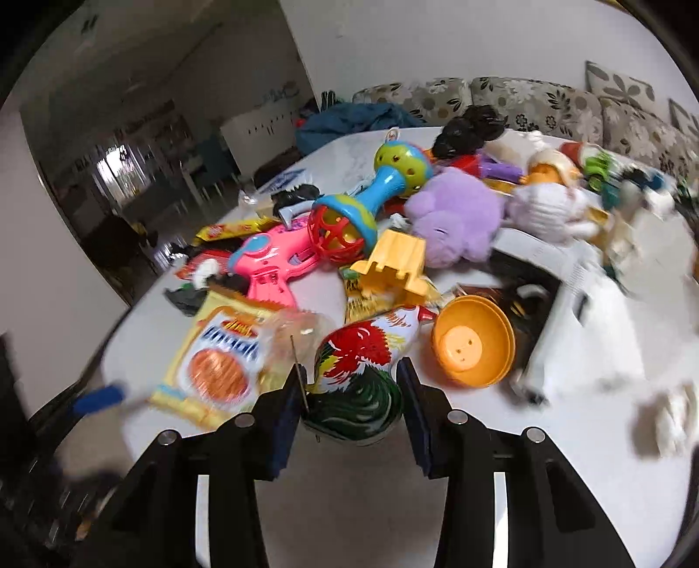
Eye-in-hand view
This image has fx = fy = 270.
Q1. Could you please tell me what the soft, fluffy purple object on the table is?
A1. A plush toy

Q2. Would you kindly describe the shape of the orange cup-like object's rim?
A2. The rim of the orange object is round.

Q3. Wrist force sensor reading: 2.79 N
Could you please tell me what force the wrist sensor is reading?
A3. The wrist force sensor is reading 2.79 N.

Q4. Estimate depth: the yellow castle mould at (393, 266). Give it in centimetres. Roughly is fine. Return JSON.
A4. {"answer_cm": 15}

Q5. How much distance lies between the orange bowl at (473, 344) and the spot at (490, 276), point to point (centimetres)? Roughly is fine. Return JSON.
A5. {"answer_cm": 8}

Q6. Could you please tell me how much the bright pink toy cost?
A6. I can't tell its price from the photo.

